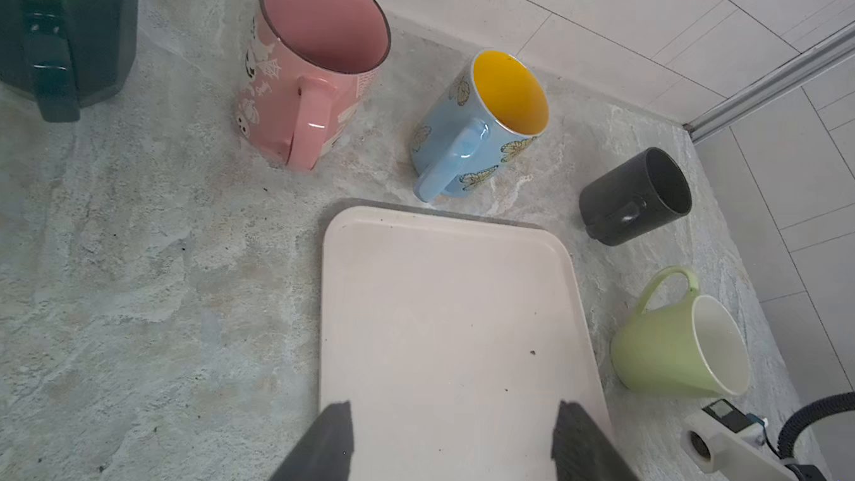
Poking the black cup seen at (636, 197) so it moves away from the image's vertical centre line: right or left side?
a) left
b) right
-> a
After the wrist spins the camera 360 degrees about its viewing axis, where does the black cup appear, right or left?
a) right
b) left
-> a
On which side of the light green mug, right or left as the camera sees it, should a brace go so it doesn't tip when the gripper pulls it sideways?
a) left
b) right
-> a
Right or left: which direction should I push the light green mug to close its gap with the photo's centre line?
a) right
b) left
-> b
